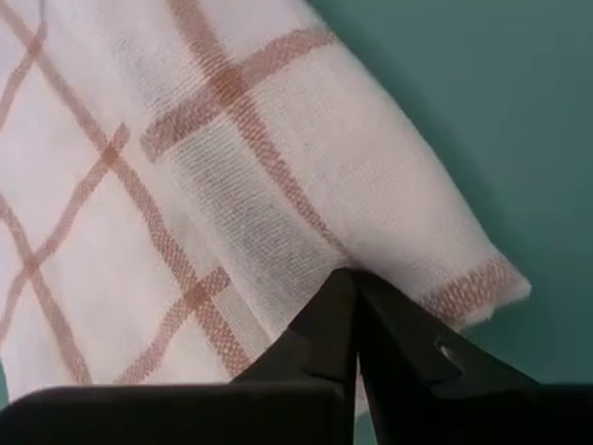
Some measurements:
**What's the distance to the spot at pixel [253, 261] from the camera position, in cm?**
11.2

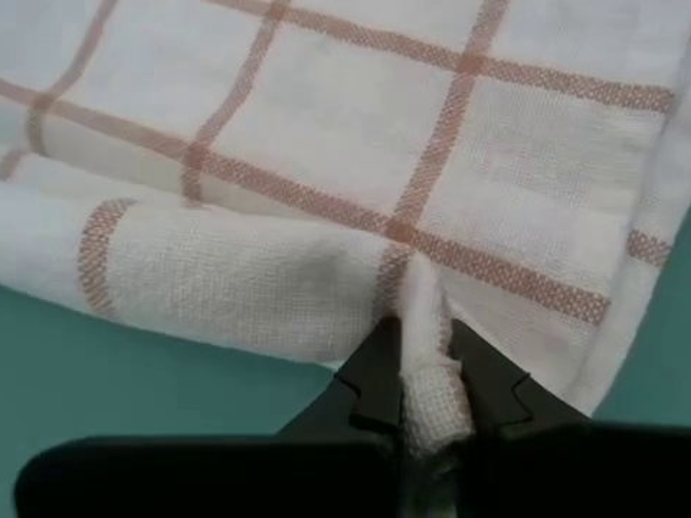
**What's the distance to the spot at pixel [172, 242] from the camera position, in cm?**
12.4

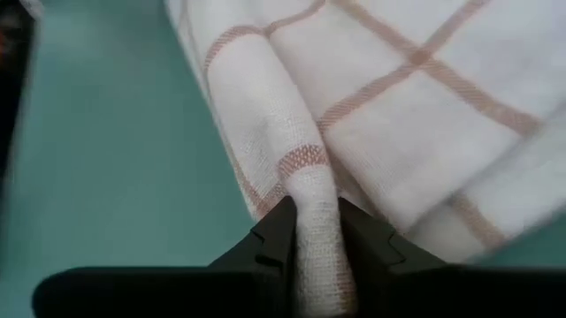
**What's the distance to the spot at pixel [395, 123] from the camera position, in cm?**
13.1

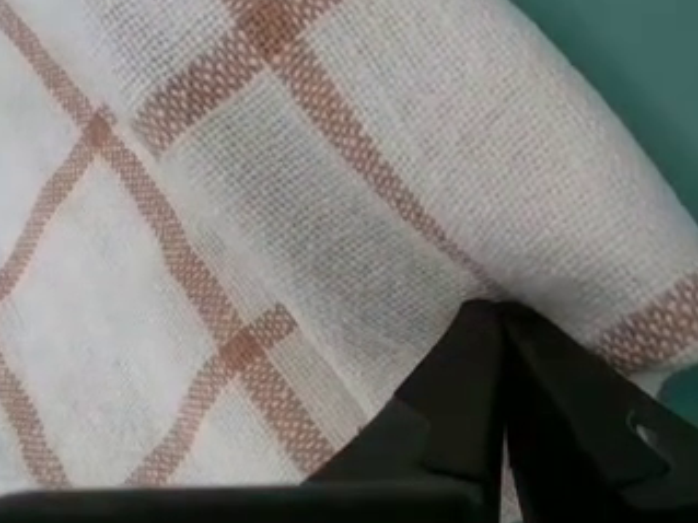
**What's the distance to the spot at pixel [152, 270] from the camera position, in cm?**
13.5

